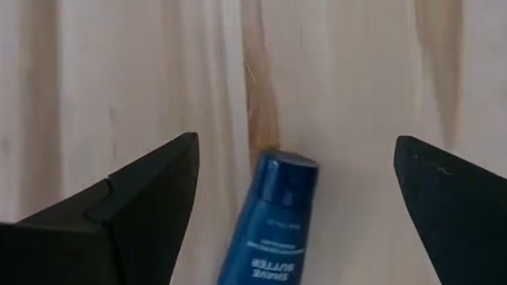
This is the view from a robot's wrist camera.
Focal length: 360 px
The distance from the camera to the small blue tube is 156 mm.
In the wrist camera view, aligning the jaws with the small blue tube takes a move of 7 mm to the left and 50 mm down.
